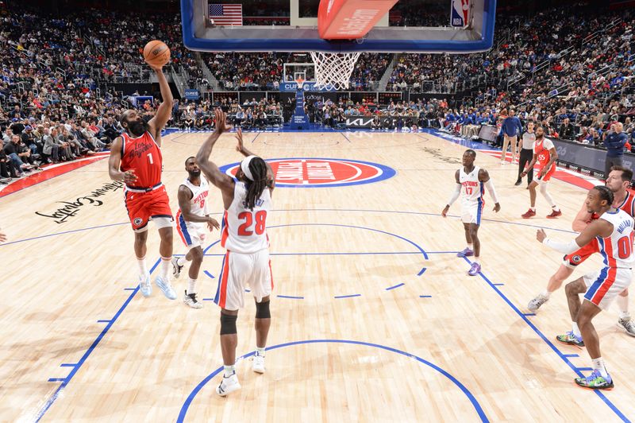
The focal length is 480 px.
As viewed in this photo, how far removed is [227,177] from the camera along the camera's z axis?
346 centimetres

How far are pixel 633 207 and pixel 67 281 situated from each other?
21.2 feet

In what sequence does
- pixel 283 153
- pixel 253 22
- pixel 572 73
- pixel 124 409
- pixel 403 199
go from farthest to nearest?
pixel 572 73 → pixel 283 153 → pixel 403 199 → pixel 253 22 → pixel 124 409

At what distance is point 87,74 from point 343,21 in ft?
82.1

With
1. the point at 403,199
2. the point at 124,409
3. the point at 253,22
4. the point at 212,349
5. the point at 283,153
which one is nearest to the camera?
the point at 124,409

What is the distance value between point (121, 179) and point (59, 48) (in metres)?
28.5

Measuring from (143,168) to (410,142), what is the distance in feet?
53.6

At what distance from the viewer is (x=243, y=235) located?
141 inches

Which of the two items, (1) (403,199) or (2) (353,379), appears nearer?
(2) (353,379)

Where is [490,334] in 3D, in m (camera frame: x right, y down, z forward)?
(1.68, 1.19, 4.70)

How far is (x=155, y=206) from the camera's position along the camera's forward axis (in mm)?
5199

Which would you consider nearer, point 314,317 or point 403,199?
point 314,317

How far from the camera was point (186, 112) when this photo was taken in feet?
84.9

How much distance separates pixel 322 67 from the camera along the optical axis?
11.4 metres

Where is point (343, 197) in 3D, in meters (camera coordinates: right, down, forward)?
(0.55, -0.30, 10.30)

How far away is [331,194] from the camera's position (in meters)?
10.6

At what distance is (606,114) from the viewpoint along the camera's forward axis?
16391 mm

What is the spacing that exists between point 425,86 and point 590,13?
10386 mm

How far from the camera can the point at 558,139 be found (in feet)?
49.3

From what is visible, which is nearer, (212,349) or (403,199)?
(212,349)

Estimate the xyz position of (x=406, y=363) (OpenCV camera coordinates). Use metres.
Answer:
(0.77, 1.32, 4.19)

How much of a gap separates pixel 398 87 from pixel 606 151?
18.5m

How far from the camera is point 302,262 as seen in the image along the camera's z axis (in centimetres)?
658
